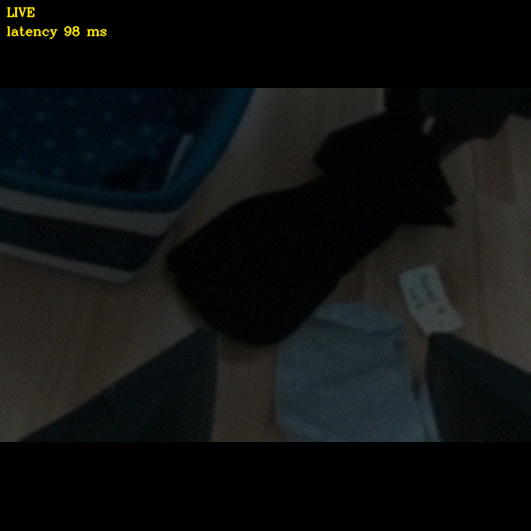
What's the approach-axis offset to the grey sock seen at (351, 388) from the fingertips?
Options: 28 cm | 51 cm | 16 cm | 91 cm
16 cm
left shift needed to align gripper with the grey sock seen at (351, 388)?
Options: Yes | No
No
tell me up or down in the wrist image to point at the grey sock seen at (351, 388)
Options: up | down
down
